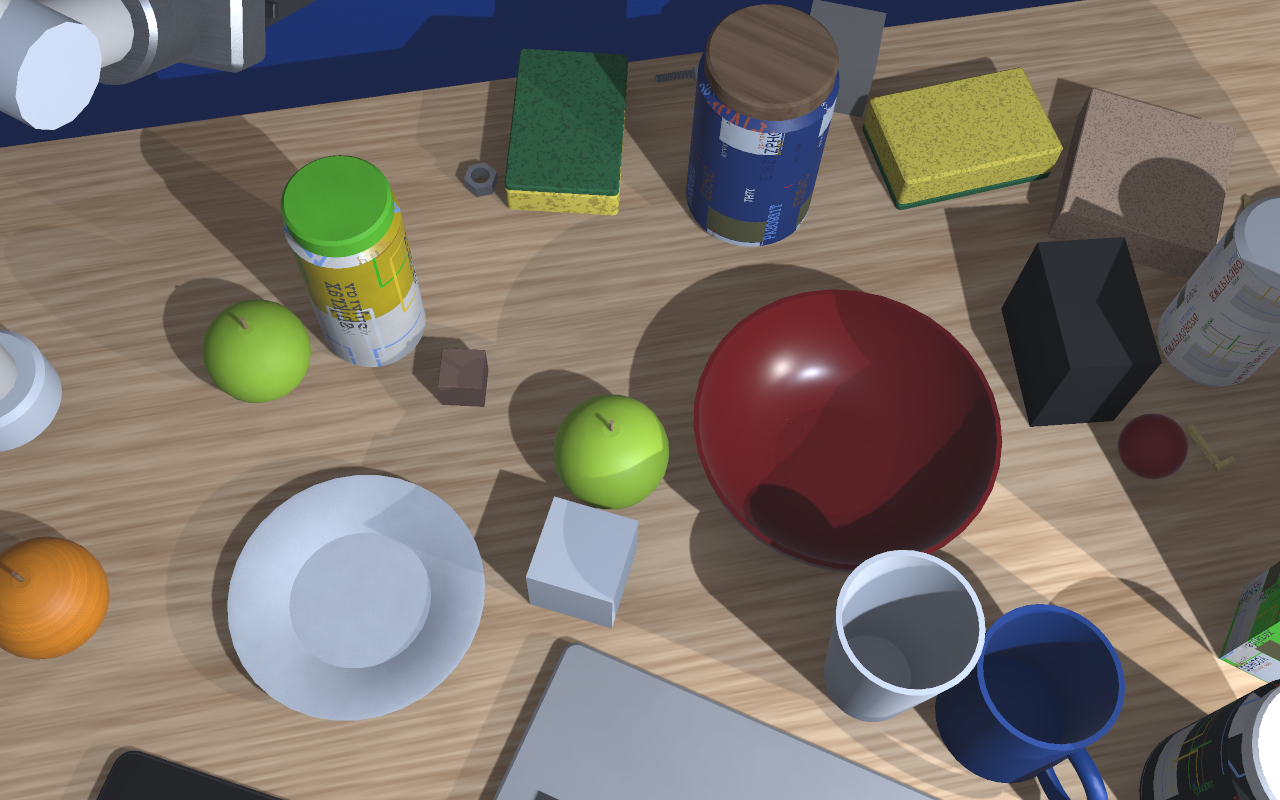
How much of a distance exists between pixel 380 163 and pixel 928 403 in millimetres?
398

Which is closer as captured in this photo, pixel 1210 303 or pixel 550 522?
pixel 550 522

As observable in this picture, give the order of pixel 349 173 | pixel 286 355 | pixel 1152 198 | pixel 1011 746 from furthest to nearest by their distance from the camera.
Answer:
1. pixel 1152 198
2. pixel 286 355
3. pixel 349 173
4. pixel 1011 746

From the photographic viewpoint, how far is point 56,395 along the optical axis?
795mm

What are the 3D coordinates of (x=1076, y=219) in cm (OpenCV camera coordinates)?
(28.4, -11.7, 85.3)

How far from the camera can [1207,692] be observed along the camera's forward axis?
74.6cm

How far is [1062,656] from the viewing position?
0.710 m

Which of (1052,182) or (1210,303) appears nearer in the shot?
(1210,303)

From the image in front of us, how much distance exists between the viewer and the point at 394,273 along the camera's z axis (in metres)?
0.742

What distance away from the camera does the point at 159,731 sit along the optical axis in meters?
0.721

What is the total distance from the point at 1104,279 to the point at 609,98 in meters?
0.341

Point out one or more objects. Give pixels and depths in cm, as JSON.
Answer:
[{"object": "nut", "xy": [477, 173], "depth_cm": 88.4}, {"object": "can", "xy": [1229, 303], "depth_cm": 76.0}]

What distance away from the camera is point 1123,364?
74.8 centimetres

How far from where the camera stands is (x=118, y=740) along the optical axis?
718mm

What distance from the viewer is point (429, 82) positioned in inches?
44.47

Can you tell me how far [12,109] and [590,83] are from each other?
1.304 feet

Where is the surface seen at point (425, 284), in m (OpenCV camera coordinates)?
(-0.139, -0.075, 0.850)

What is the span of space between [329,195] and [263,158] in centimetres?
20.9
